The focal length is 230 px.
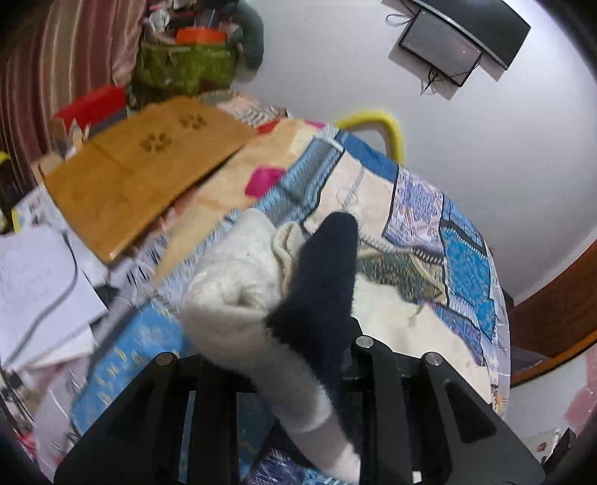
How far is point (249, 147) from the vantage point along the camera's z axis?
508mm

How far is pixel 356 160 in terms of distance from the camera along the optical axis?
0.560m

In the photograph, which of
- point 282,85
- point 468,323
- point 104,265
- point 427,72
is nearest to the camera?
point 104,265

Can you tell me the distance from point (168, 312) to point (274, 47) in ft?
4.882

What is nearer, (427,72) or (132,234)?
(132,234)

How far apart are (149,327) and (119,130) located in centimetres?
51.6

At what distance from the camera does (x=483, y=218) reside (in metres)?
1.254

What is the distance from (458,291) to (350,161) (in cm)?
39.3

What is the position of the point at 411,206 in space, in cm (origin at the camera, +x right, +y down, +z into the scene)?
(28.9, -8.8, 53.7)

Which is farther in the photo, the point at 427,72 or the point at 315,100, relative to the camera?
the point at 315,100

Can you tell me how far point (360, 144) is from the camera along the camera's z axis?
0.653 m

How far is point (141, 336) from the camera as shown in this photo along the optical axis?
18.7cm

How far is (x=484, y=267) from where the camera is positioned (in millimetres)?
509

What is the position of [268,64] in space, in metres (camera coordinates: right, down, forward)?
(-0.187, -1.095, 1.110)

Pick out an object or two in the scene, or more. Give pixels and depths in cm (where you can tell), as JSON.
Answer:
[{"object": "wooden board", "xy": [142, 175], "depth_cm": 36.1}, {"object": "sweater", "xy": [261, 291]}]

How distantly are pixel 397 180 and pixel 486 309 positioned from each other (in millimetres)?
441

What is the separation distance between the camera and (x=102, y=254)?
261 mm

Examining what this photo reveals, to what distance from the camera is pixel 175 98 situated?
0.550 metres
